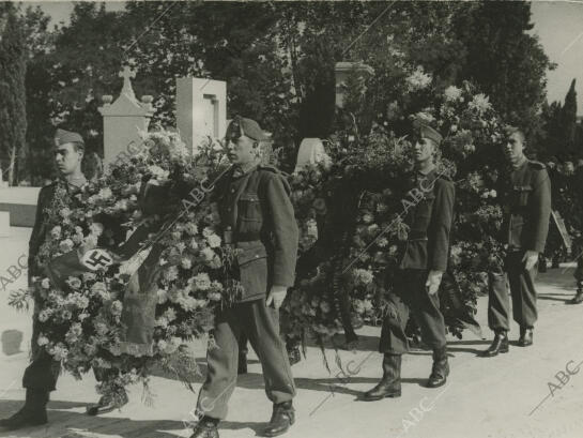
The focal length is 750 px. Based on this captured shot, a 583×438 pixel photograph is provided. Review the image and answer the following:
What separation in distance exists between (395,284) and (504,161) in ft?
6.32

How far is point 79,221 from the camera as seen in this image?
5050 millimetres

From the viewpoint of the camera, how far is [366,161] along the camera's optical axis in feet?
20.2

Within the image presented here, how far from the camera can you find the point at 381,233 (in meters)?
6.08

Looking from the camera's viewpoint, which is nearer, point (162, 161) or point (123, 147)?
point (162, 161)

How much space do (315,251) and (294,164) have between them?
2.37 m

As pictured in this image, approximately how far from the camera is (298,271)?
19.6 feet

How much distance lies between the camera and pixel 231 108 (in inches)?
1360

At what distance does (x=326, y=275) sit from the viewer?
5919 mm

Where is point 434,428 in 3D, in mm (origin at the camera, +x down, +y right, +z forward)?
(1388, 949, 4945)

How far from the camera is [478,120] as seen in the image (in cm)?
697

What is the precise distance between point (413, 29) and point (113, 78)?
54.0 feet

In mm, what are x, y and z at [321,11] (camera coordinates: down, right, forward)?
(-9458, 1365, 34036)

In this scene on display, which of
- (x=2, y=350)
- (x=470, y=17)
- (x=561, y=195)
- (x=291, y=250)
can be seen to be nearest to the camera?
(x=291, y=250)

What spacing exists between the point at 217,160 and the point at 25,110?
40.2 metres

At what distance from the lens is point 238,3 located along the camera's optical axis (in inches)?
1332

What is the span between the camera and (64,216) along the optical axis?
16.6ft

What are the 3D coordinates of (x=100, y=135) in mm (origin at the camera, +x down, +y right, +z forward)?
(-4711, -10811, 42118)

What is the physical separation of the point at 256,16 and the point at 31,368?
3078 cm

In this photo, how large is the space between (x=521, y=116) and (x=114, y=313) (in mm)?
26084

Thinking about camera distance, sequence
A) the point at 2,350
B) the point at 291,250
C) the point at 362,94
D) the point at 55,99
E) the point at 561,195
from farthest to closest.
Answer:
1. the point at 55,99
2. the point at 561,195
3. the point at 362,94
4. the point at 2,350
5. the point at 291,250

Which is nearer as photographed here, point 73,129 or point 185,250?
point 185,250
